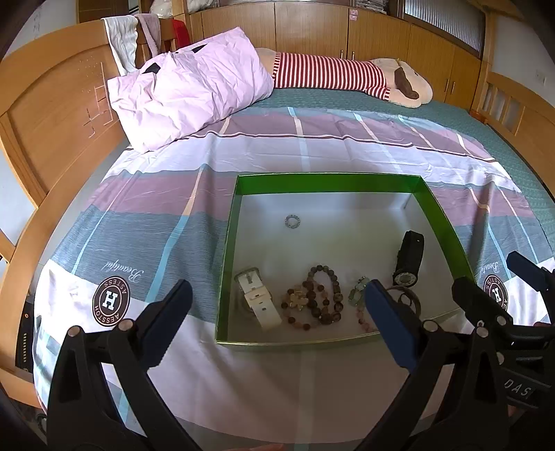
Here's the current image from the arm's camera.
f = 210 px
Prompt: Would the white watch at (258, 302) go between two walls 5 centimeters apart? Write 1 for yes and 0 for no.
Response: 1

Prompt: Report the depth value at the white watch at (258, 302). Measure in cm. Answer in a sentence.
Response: From the viewpoint of this photo, the white watch at (258, 302) is 17.8 centimeters away.

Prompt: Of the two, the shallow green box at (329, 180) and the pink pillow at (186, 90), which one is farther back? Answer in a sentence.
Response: In terms of distance to the camera, between the shallow green box at (329, 180) and the pink pillow at (186, 90) the larger belongs to the pink pillow.

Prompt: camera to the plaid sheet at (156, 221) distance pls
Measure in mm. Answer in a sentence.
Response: In camera coordinates, the plaid sheet at (156, 221) has a depth of 317 millimeters.

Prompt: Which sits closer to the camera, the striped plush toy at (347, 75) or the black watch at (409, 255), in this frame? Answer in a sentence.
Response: Of the striped plush toy at (347, 75) and the black watch at (409, 255), the camera is closer to the black watch.

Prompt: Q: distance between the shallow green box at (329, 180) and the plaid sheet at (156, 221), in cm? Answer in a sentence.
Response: The shallow green box at (329, 180) and the plaid sheet at (156, 221) sit about 28.1 centimeters from each other.

